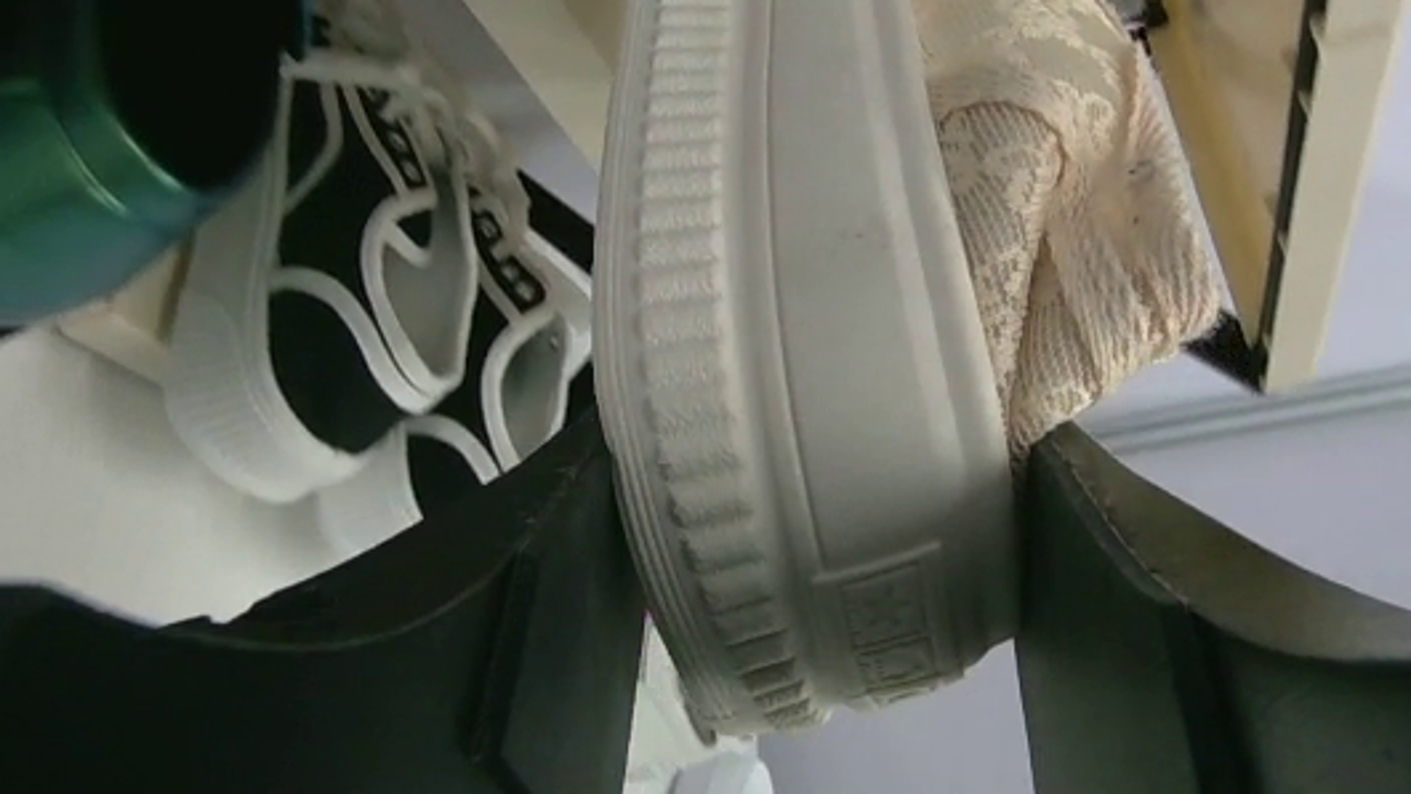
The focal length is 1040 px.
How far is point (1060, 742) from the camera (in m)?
0.098
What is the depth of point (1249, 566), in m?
0.082
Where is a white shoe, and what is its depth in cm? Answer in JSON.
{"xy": [792, 363], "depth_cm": 11.4}
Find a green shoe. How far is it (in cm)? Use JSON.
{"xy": [118, 110], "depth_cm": 23.9}
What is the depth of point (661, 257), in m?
0.117
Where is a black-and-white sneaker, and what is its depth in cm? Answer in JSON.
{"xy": [331, 283], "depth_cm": 35.8}
